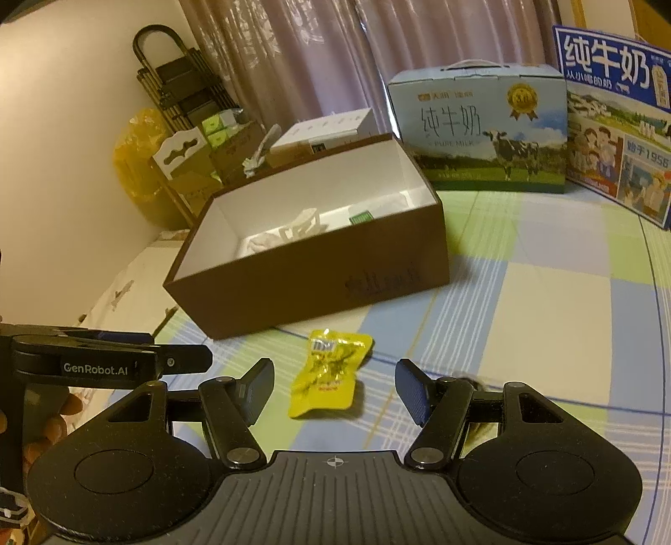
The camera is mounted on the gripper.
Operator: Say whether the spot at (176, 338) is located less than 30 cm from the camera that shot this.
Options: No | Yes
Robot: No
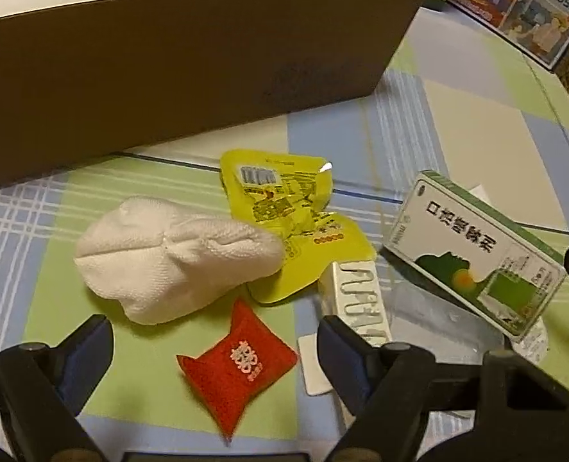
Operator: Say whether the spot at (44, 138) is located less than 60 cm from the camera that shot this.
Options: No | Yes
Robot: Yes
